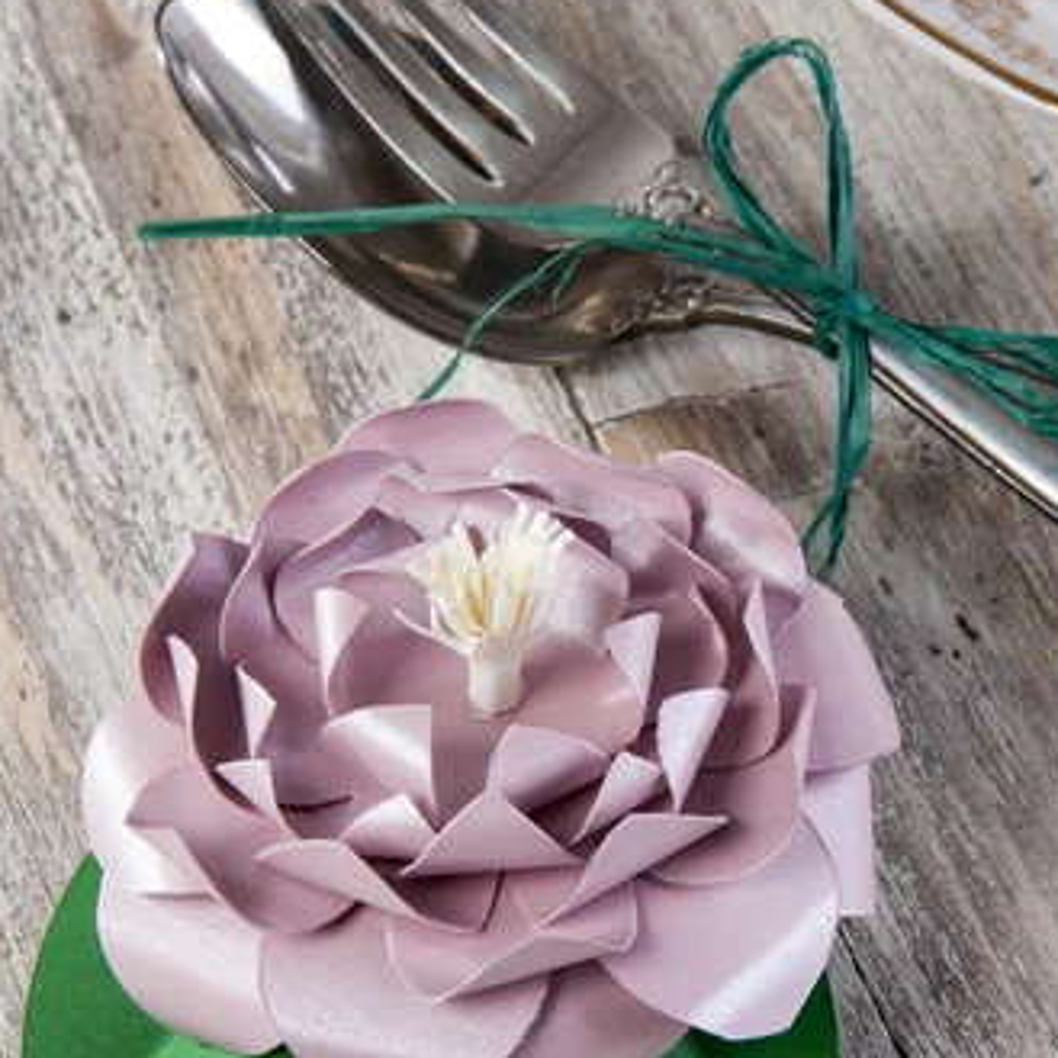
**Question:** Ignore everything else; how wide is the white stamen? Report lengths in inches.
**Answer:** 0.6

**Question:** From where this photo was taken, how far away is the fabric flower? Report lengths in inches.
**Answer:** 11.8

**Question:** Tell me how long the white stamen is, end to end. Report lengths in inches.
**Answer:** 0.9

